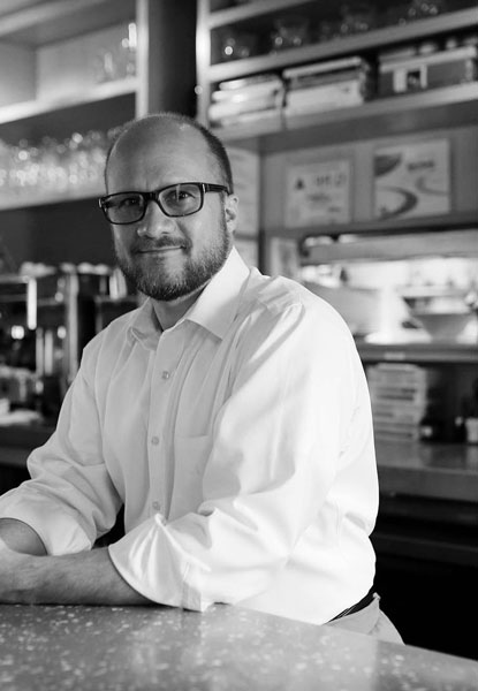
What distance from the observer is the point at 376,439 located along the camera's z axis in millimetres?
3135

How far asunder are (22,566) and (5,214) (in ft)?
12.2

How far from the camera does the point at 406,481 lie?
2525mm

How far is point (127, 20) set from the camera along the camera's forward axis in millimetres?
4172

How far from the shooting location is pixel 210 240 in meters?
1.57

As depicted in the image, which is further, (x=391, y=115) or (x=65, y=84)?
(x=65, y=84)

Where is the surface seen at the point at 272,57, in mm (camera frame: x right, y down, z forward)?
(121, -1046, 3301)

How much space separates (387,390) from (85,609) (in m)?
2.17

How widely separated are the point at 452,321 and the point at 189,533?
6.87ft

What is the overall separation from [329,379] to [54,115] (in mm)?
3211

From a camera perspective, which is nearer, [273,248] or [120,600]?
[120,600]

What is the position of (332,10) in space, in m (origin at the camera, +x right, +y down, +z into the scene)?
(0.34, -1.23, 3.35)

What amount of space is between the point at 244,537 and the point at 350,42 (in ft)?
7.66

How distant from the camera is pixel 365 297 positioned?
3326 millimetres

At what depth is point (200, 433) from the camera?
1.46m

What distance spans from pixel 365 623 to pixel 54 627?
0.60 m

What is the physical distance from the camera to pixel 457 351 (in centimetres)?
309

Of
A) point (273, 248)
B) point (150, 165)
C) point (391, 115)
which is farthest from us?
point (273, 248)

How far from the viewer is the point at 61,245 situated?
459cm

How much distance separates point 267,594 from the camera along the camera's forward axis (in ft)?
4.40

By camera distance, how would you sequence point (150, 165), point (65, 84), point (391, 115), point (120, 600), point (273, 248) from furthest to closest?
point (65, 84)
point (273, 248)
point (391, 115)
point (150, 165)
point (120, 600)

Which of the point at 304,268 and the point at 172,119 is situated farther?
the point at 304,268

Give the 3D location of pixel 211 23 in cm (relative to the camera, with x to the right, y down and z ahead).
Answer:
(-10, -121, 343)
